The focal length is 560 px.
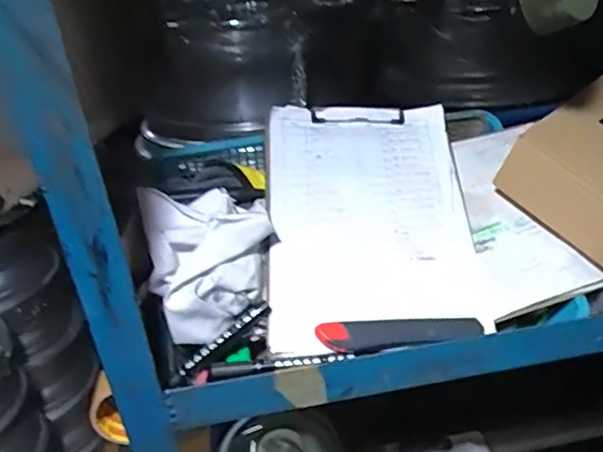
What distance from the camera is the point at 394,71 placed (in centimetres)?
151.6

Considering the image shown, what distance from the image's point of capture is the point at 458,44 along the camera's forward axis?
1.325m

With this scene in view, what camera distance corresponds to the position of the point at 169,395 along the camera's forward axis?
1.663 ft

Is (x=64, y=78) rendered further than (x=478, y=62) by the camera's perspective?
No

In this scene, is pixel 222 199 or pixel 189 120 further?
pixel 189 120

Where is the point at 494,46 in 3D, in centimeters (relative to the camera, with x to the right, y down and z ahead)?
(44.5, -41.5, 128.2)

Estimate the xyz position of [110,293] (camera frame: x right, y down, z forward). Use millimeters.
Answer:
(-156, 56, 454)

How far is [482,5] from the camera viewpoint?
123.5 centimetres

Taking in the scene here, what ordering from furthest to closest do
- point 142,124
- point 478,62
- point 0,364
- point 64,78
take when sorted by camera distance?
point 0,364
point 478,62
point 142,124
point 64,78

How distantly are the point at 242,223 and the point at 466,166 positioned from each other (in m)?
0.285

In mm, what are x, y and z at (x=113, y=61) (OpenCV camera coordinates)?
(-196, -173, 581)

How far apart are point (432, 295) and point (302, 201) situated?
172mm

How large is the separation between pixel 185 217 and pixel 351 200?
18.2 centimetres

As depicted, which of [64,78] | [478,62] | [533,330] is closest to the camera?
[64,78]

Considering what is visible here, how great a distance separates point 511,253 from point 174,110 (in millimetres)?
657

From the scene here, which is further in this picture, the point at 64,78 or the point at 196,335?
the point at 196,335

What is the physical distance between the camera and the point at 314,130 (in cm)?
67.0

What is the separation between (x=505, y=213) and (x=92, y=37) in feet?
1.532

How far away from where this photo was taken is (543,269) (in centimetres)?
59.6

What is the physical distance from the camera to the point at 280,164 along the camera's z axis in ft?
2.075

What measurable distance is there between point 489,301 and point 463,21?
0.921 meters

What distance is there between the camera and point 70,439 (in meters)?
2.047

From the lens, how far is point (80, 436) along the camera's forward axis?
2058mm
